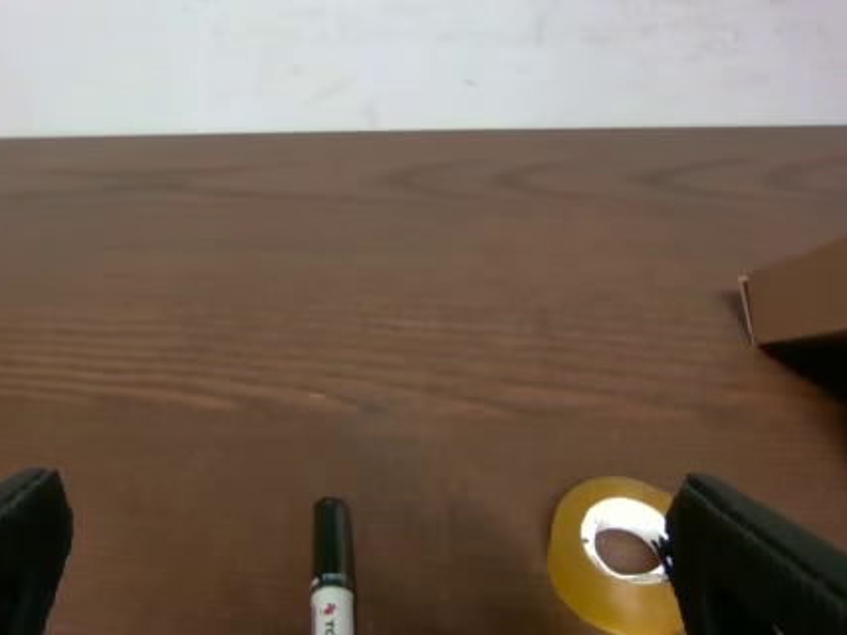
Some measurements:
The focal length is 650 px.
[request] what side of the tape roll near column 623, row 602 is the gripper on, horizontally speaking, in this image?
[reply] left
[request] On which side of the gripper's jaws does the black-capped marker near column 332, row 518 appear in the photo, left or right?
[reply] left
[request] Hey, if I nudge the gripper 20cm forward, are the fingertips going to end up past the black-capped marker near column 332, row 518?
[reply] Yes.
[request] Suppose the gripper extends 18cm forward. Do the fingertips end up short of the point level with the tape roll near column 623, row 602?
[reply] No.
